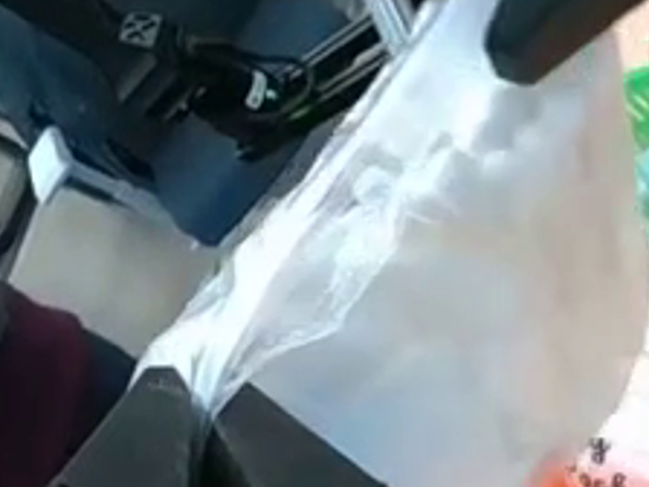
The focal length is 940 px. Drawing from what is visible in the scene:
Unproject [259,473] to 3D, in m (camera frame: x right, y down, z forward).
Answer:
(-0.006, 0.019, 0.079)

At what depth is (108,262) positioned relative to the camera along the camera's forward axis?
11.810ft

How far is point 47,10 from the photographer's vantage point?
2.540 ft

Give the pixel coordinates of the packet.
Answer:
(270, 334)

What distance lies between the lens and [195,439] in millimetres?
85

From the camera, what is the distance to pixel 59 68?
1846 mm

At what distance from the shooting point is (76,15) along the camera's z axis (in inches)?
30.86

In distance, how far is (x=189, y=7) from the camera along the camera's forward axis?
1840mm

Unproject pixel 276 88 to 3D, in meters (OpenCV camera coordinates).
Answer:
(-0.046, -0.140, 0.862)

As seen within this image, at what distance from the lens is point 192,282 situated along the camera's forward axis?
291.4 centimetres

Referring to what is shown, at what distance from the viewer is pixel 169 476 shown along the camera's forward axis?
7.5 cm
